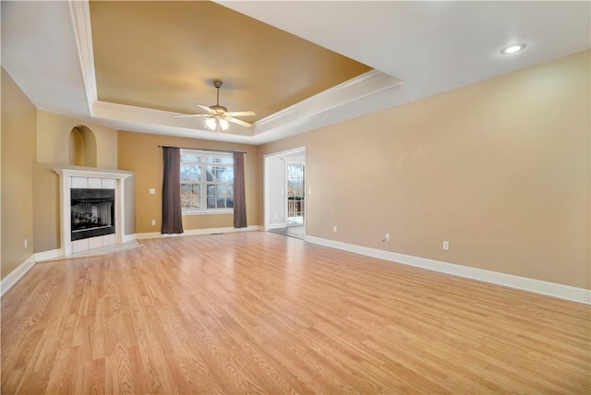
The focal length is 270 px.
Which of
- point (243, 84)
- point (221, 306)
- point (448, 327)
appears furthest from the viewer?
point (243, 84)

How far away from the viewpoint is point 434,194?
4168mm

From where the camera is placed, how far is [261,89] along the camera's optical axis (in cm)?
473

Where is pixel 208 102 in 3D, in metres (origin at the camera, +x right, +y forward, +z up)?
(-1.73, 5.41, 1.88)

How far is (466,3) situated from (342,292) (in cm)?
296

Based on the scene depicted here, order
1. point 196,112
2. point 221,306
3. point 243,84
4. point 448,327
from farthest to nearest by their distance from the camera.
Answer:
point 196,112 → point 243,84 → point 221,306 → point 448,327

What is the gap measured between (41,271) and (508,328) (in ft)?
19.2

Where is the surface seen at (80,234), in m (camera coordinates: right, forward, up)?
(-4.18, 5.31, -0.73)

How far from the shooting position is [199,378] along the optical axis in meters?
1.70

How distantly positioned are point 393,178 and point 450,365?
130 inches

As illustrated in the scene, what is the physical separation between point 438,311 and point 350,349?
1193 mm

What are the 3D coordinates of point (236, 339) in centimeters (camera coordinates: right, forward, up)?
(-47, 217, -113)

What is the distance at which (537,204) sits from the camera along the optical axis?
10.5ft

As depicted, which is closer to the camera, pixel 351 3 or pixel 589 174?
pixel 351 3

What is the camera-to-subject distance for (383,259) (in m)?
4.80

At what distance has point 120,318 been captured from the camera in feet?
8.25

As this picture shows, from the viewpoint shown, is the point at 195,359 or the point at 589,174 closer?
the point at 195,359

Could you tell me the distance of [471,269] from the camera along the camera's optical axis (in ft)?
12.3

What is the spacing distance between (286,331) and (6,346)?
210 cm

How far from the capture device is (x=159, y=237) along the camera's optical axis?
23.2ft

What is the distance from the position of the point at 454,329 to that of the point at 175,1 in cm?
384

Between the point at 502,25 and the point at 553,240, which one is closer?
the point at 502,25

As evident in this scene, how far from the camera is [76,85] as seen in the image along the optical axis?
3.78 m
